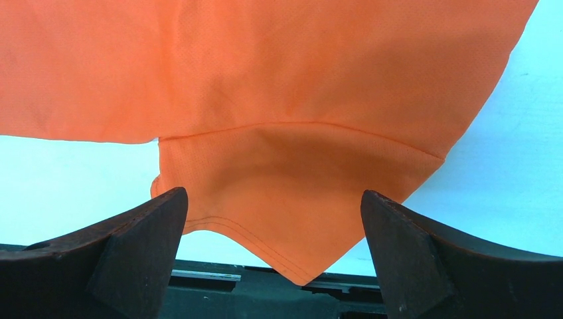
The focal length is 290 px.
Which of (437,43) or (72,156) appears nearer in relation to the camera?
(437,43)

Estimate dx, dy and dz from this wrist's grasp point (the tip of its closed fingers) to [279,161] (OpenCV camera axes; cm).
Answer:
(0.3, -1.6, 3.8)

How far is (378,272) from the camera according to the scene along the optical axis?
0.124 metres

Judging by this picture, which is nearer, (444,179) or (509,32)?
(509,32)

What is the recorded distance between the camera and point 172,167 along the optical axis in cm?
19.3

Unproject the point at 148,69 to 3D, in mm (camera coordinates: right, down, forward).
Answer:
(-82, -56, 179)

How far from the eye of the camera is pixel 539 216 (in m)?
0.181

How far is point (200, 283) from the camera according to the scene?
9.48 inches

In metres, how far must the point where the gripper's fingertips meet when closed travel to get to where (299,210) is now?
0.057

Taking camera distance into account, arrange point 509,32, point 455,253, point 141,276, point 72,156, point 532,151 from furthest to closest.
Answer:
1. point 72,156
2. point 532,151
3. point 509,32
4. point 141,276
5. point 455,253

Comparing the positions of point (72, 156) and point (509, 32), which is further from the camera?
point (72, 156)

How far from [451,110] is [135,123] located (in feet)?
0.647

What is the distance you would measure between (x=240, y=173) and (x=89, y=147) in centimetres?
11.3

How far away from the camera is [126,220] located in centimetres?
9.6

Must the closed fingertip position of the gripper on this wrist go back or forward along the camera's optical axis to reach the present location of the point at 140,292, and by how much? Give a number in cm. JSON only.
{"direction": "back", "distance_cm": 5.1}

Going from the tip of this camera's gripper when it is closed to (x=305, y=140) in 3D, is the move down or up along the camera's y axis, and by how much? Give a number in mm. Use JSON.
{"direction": "up", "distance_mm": 30}

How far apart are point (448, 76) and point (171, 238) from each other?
166 millimetres

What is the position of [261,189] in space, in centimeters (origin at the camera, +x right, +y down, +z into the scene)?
(-1.2, 2.1, 19.9)

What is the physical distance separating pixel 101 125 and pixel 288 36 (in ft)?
0.459

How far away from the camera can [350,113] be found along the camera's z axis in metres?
0.171

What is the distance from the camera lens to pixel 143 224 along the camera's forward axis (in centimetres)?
9.9

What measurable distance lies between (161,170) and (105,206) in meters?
0.066

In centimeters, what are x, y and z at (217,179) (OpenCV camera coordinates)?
(-4.2, 1.4, 19.5)

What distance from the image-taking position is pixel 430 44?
0.507 ft

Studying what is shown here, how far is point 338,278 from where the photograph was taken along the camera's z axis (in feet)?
0.723

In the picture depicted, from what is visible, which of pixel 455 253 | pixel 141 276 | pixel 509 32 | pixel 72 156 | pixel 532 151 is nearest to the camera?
pixel 455 253

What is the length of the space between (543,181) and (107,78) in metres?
0.279
